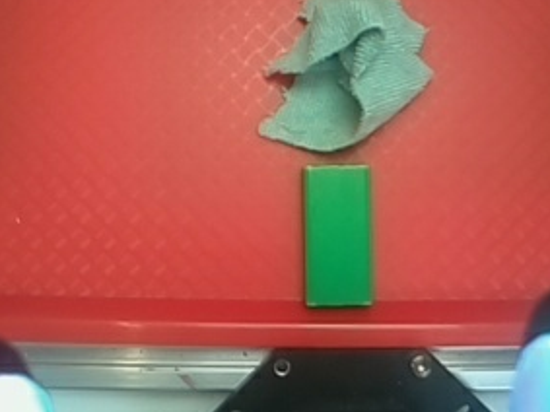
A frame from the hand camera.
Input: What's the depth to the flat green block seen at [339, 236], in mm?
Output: around 281 millimeters
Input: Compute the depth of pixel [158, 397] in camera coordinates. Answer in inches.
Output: around 11.6 inches
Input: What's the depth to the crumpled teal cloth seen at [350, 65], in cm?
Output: around 27.2 centimeters
